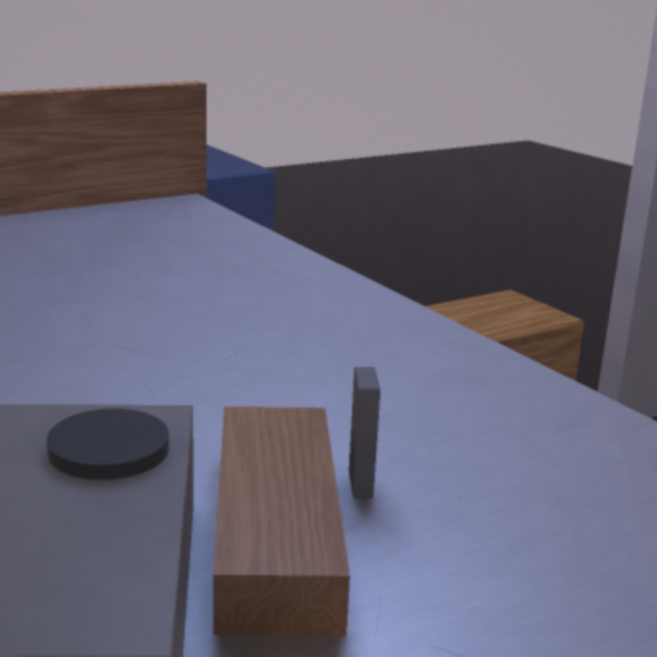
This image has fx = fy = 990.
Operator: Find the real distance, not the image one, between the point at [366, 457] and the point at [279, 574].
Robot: 115mm
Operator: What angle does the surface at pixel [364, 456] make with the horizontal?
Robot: 90 deg
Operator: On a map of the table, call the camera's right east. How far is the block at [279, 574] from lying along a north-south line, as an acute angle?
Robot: 5 deg
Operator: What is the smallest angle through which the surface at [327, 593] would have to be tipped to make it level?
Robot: 90 deg
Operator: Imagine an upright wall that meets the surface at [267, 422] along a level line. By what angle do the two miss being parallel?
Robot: 90 deg
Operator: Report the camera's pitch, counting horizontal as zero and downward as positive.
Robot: 21 deg
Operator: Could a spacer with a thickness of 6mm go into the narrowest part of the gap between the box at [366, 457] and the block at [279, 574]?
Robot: yes
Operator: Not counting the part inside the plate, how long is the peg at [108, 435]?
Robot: 7mm
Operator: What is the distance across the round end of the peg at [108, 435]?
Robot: 52mm
